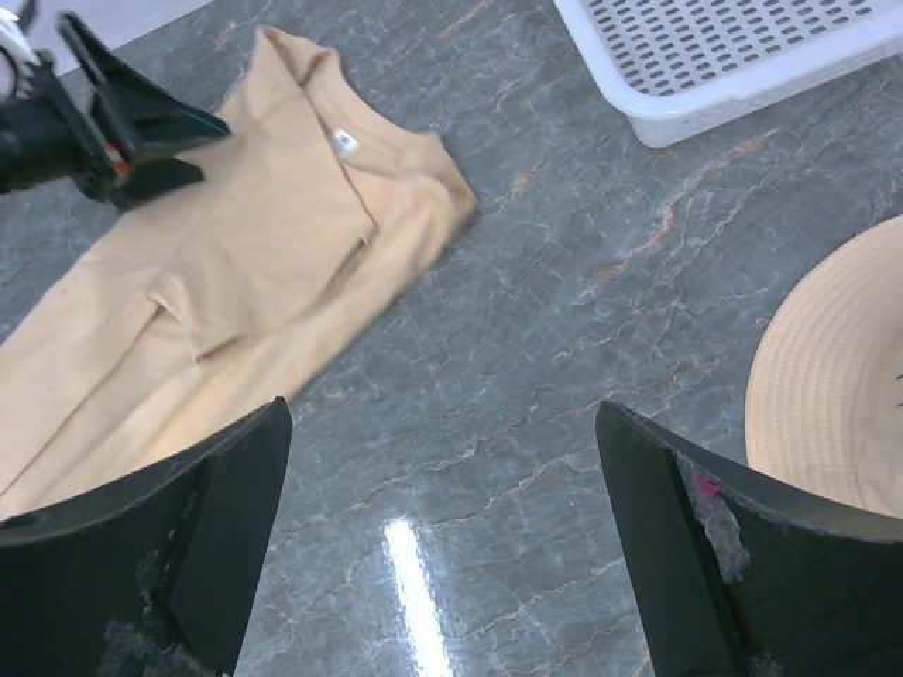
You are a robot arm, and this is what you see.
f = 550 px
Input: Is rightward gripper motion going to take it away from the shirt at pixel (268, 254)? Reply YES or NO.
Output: YES
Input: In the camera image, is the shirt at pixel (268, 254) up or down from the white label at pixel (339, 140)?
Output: down
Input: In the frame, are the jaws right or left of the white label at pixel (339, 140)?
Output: right
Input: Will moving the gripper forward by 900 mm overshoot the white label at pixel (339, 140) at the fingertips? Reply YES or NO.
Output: YES
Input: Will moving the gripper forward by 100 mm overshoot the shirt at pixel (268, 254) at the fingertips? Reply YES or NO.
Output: NO
